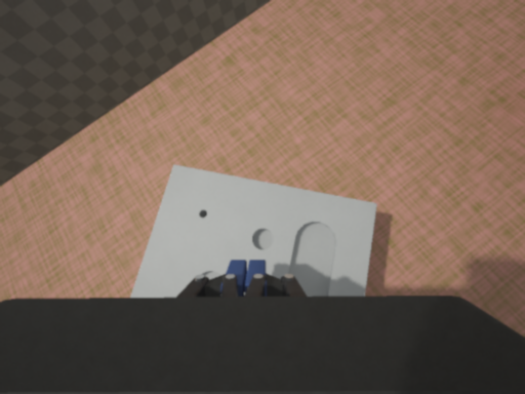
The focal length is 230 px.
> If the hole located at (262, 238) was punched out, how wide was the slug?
About 1.7 cm.
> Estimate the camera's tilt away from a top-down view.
About 15°.
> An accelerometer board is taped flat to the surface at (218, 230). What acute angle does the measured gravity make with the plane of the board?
About 90°.
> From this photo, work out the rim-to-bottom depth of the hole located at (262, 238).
About 0.7 cm.
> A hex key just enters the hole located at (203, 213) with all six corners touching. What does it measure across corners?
About 0.7 cm.
